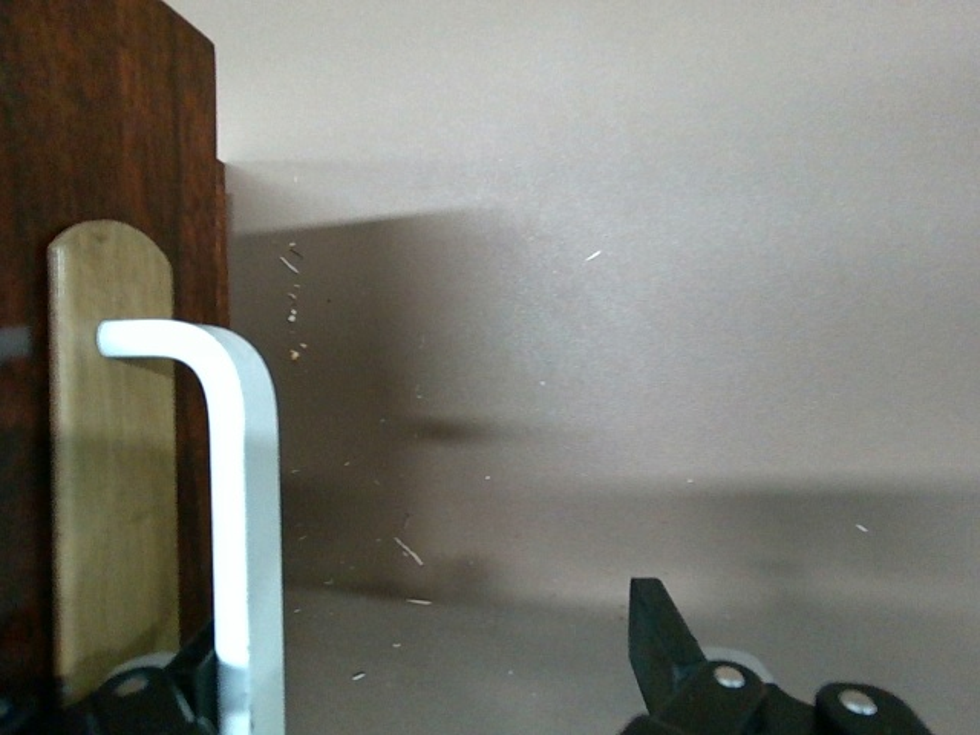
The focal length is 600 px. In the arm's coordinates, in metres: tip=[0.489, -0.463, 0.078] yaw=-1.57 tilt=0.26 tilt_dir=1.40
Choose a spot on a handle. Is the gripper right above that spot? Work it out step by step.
Handle: pixel (225, 363)
Where the gripper would land: (522, 513)
Offset right in the image ≈ -0.025 m
Offset up in the image ≈ 0.068 m
Image right, in the arm's axes = (cos(yaw), sin(yaw)) = (cos(-1.57), sin(-1.57)) = (0.001, -1.000)
Image up, in the arm's axes = (-sin(yaw), cos(yaw)) = (1.000, 0.001)
Move = offset right × image right + offset up × image up = -0.025 × (0.001, -1.000) + 0.068 × (1.000, 0.001) = (0.068, 0.025) m
New position = tip + move = (0.489, -0.463) + (0.068, 0.025) = (0.557, -0.438) m
Length of the move = √(0.068² + 0.025²) = 0.072 m
Lined up (within 0.02 m)? 0.072 ≥ 0.02, so no
